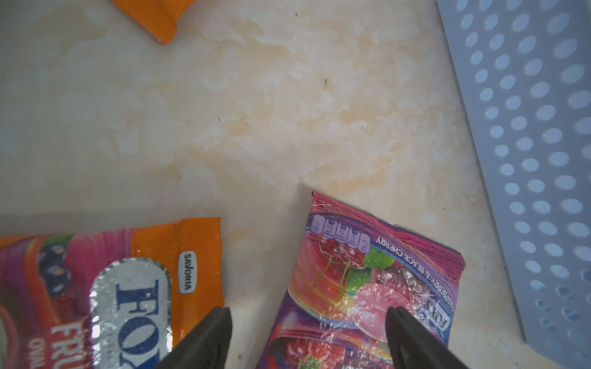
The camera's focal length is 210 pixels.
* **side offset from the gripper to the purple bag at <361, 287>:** Right 3.8 centimetres
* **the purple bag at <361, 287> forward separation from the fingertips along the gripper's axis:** 3.0 centimetres
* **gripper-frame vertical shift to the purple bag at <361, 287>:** Down 2.1 centimetres
